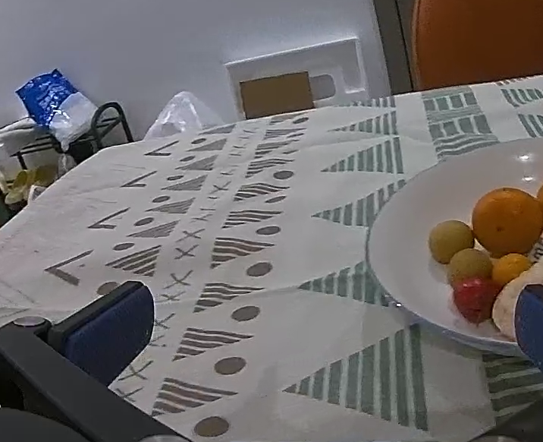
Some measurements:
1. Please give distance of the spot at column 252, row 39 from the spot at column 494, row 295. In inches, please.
68.5
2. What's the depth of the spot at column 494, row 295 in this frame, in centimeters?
28.2
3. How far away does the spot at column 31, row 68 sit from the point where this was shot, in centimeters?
214.1
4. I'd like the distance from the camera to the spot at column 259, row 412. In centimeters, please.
28.7
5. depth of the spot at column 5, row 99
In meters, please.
2.246
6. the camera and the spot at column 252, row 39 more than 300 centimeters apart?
no
